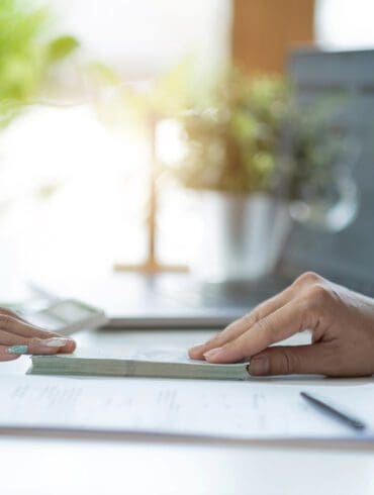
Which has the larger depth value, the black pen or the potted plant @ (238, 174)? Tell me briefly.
That would be the potted plant.

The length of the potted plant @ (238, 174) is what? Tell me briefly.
I'd guess 0.23 meters.

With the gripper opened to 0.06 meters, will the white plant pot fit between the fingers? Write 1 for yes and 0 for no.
0

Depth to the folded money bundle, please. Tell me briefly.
Maybe 1.19 meters.

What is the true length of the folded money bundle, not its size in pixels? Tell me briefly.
0.16 meters end to end.

